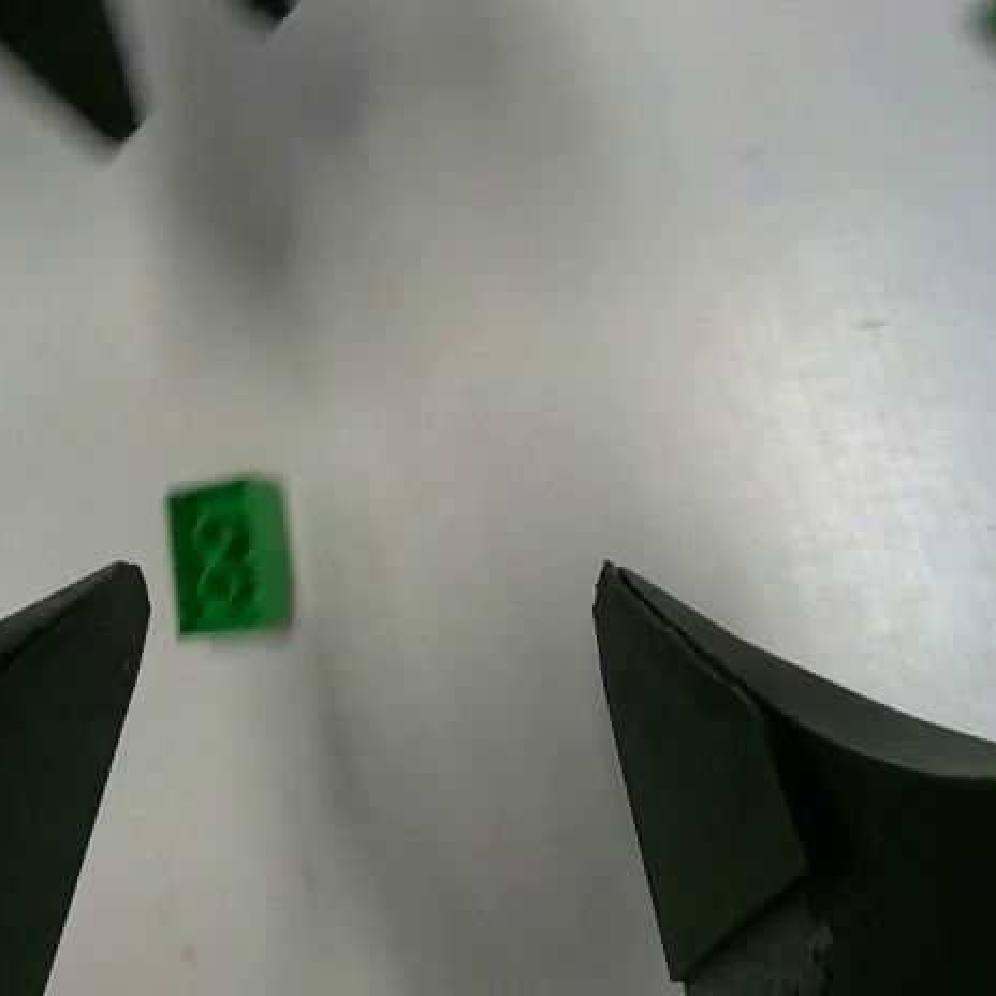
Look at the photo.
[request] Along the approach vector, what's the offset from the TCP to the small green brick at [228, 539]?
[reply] Roughly 72 mm.
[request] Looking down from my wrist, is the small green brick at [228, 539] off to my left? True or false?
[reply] True
